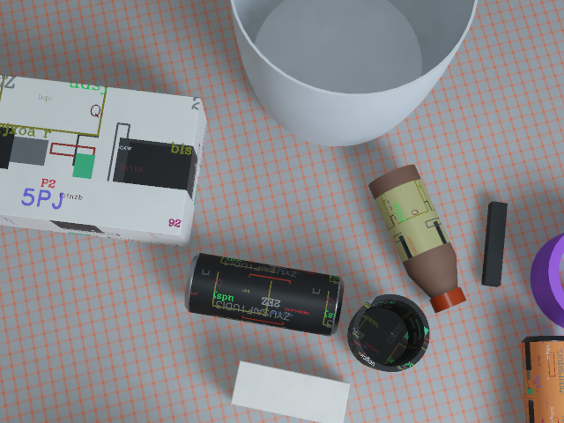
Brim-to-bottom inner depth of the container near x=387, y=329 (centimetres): 6.7
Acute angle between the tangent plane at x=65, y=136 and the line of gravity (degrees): 90
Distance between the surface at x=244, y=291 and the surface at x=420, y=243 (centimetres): 15.9
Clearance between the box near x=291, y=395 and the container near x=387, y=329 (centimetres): 2.0
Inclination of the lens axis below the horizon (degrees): 78
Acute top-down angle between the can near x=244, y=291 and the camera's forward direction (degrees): 82
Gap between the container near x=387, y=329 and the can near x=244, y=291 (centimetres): 1.1
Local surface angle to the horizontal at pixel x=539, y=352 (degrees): 45
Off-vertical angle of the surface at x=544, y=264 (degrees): 0
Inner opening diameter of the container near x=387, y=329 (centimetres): 5.4
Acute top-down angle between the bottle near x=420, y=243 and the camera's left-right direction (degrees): 68
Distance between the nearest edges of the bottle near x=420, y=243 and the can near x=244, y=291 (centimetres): 5.7
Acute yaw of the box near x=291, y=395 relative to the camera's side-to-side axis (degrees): 11
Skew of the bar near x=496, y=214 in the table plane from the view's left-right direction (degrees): 82
